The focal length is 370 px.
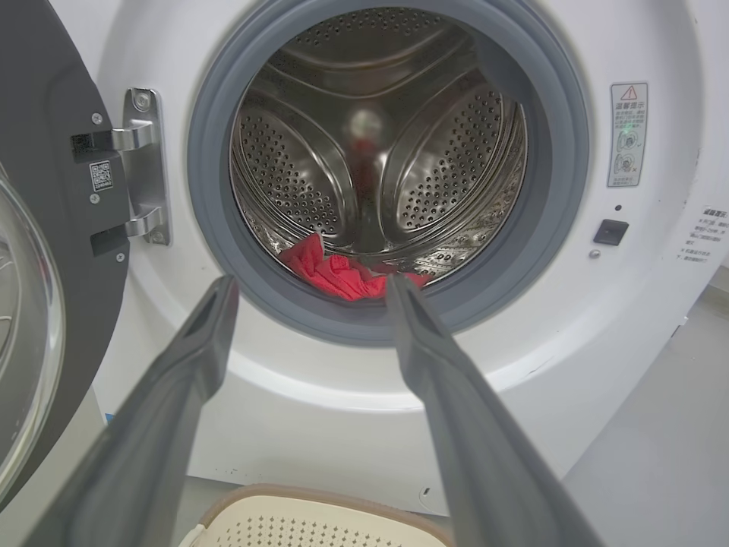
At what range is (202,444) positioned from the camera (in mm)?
484

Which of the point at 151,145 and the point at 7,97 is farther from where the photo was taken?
the point at 151,145

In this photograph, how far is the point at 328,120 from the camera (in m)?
0.652

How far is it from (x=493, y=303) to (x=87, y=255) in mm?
365

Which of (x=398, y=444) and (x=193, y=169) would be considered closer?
(x=193, y=169)

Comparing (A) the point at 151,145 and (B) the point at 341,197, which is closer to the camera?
(A) the point at 151,145

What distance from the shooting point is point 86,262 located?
265 millimetres

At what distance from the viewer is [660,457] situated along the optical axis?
2.511 feet

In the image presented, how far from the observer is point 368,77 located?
24.43 inches

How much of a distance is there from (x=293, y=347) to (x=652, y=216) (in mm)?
362

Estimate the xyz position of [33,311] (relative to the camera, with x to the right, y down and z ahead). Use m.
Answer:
(-0.189, 0.022, 0.190)

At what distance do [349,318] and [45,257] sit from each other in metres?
0.296

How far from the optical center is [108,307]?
0.978 ft

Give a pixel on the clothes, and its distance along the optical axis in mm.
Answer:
[333,273], 433 mm

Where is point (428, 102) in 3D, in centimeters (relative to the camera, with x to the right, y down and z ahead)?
(10.9, -29.6, 65.4)

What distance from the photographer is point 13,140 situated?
0.631ft

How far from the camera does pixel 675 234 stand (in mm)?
330

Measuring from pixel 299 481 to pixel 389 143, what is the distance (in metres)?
0.570
